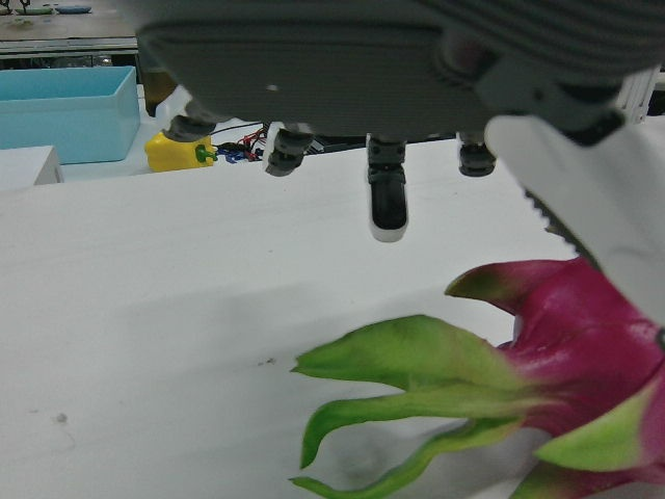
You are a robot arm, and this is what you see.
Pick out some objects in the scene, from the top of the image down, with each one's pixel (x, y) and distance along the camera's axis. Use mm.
1. light blue box: [86, 85], 873 mm
2. yellow bell pepper: [164, 154], 676 mm
3. white box: [26, 167], 575 mm
4. pink dragon fruit: [581, 366], 177 mm

